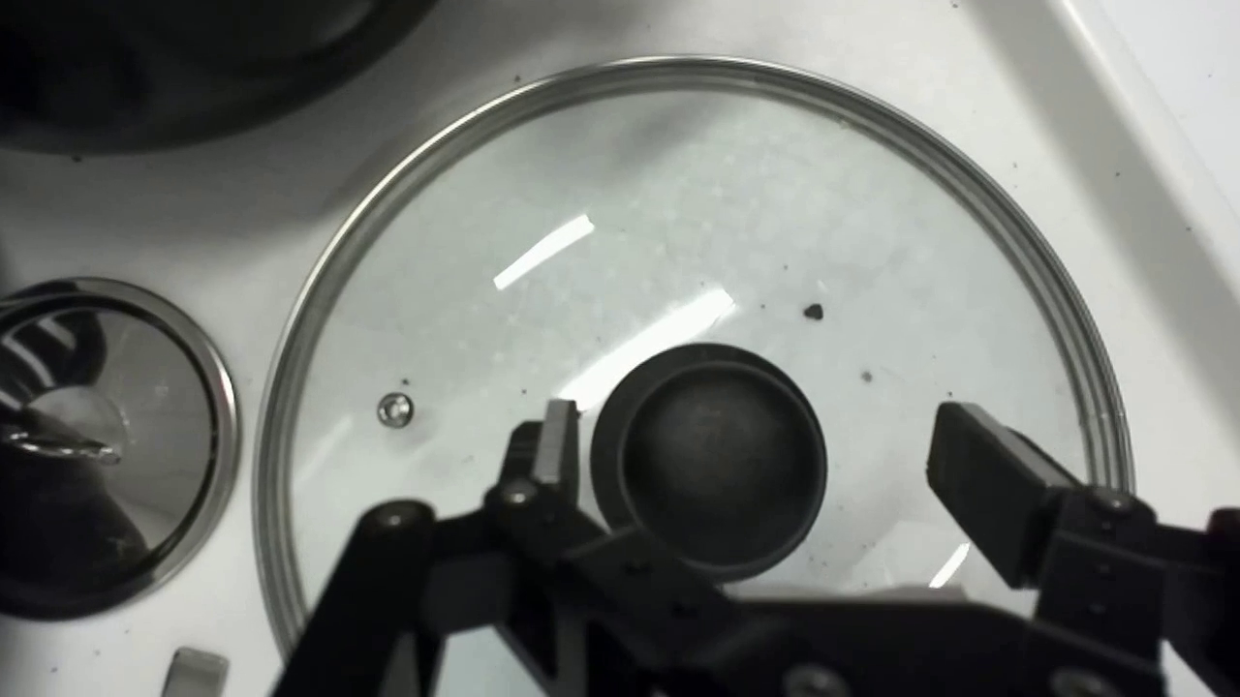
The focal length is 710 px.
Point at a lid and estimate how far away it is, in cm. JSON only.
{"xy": [673, 201], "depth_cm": 23.3}
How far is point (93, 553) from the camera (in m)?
0.218
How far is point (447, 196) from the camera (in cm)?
23.4
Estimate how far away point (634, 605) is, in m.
0.087
